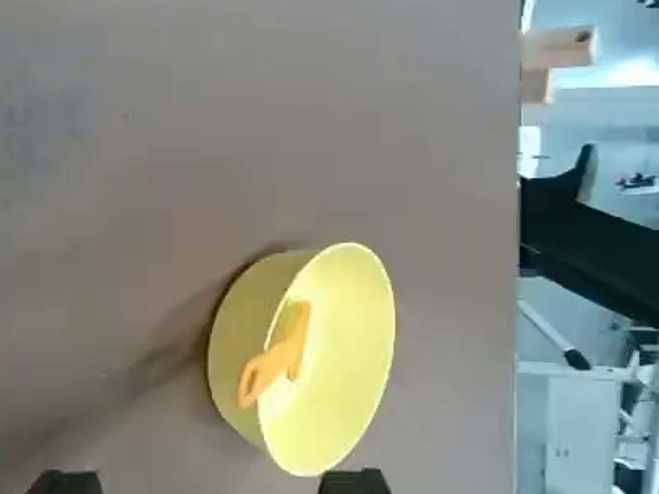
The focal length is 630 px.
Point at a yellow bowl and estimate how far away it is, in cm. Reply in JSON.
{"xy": [306, 421], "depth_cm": 35.1}
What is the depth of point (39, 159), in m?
0.226
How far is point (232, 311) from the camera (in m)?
0.297
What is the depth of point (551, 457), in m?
2.629
